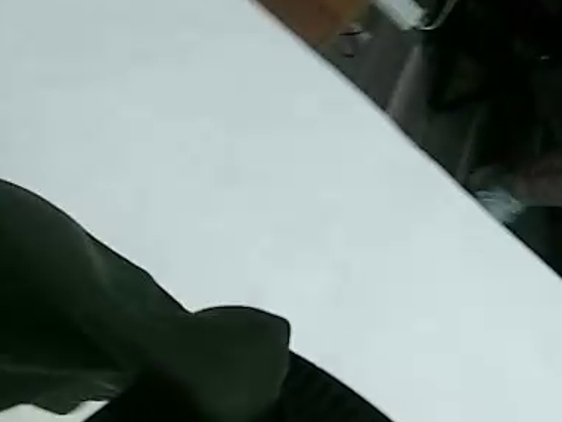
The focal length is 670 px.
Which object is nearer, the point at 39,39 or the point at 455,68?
the point at 39,39

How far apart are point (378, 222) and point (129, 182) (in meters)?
0.158

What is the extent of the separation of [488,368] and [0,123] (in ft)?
1.022

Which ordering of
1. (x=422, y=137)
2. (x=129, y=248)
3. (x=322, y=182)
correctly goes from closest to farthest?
(x=129, y=248) → (x=322, y=182) → (x=422, y=137)

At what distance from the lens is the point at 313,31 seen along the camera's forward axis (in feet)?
4.049

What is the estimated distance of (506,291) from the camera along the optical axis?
1.474 ft

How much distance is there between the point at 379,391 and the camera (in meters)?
0.364

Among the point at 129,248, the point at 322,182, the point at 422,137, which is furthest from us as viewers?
the point at 422,137

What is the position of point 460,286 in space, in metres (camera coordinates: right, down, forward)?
(0.115, 0.049, 0.428)

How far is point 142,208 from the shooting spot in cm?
32.8

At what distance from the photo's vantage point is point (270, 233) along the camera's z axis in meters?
0.363

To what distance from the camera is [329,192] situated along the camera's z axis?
15.62 inches

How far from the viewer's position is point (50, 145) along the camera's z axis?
315 millimetres

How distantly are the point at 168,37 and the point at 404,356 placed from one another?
22.3 centimetres

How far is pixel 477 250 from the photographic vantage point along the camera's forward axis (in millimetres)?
448

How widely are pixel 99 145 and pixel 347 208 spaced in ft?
0.493

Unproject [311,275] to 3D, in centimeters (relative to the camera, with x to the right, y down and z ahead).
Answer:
(1.7, 3.5, 36.8)

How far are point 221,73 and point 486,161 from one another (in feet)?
4.764

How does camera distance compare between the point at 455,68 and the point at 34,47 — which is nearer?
the point at 34,47

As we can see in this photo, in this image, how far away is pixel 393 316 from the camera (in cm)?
38.9

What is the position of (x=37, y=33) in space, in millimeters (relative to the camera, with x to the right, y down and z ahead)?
(-120, -87, 333)

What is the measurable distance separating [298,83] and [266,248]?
0.115 m
